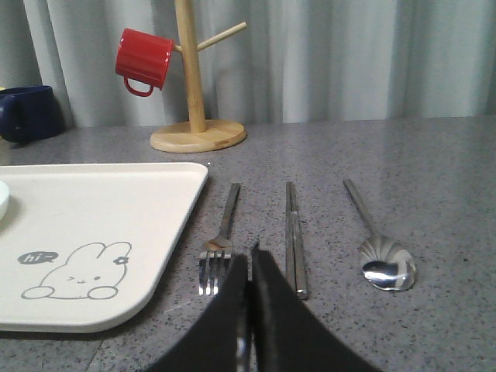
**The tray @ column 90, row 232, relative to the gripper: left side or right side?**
left

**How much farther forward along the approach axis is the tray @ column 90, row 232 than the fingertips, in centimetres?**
20.7 centimetres

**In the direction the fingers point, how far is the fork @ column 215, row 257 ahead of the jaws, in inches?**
5.3 inches

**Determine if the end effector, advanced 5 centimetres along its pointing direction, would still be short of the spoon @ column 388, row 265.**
yes

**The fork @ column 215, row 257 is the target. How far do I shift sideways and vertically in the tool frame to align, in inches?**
1.0 inches to the left, 3.0 inches down

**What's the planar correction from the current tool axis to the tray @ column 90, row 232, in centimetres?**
14.4 centimetres to the left, 9.6 centimetres down

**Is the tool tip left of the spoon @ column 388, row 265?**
yes

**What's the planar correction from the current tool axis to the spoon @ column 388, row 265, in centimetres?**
9.5 centimetres to the right, 7.9 centimetres down

